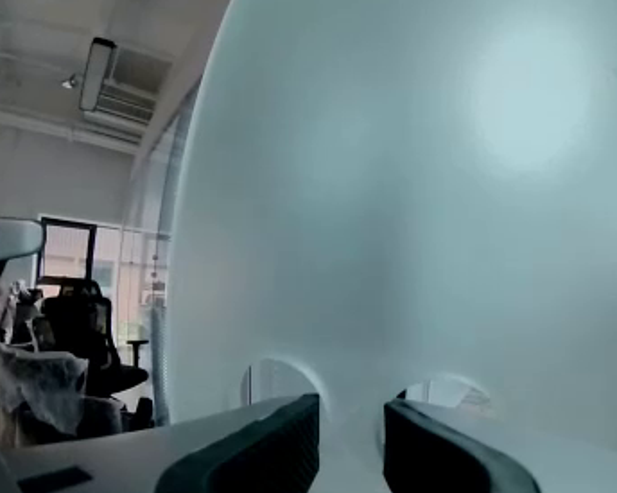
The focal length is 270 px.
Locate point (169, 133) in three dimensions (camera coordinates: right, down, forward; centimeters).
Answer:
(-112.2, -89.2, 204.1)

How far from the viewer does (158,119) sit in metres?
2.671

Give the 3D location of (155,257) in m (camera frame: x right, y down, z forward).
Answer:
(-1.005, 0.061, 1.714)

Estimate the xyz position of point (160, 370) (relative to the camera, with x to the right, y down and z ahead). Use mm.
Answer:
(-933, 738, 1525)

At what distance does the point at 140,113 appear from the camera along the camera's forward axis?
3157 mm

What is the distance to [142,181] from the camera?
2.668 m

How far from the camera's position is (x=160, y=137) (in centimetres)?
230.9

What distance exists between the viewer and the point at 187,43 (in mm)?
2672

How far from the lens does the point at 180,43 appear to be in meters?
2.668

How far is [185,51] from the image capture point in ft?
8.616

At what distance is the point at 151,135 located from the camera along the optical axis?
2813 mm

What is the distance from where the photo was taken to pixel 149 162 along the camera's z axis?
99.68 inches
